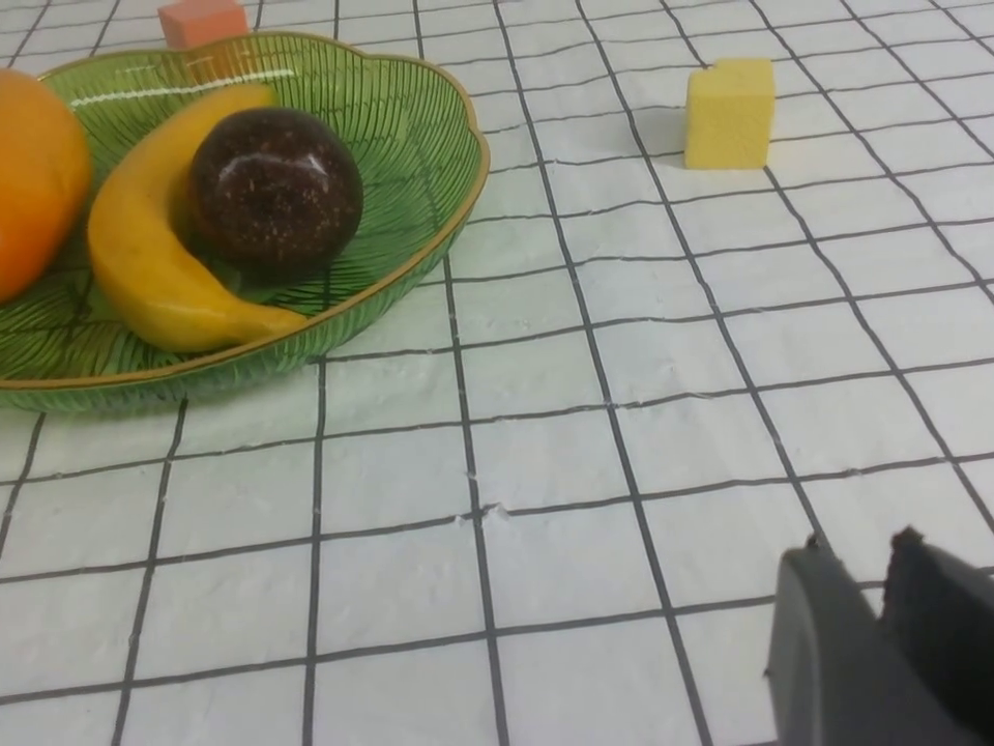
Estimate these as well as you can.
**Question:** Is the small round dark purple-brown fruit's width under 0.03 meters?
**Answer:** no

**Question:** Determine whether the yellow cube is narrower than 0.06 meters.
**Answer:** yes

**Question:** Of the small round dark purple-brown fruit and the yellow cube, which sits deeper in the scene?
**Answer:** the yellow cube

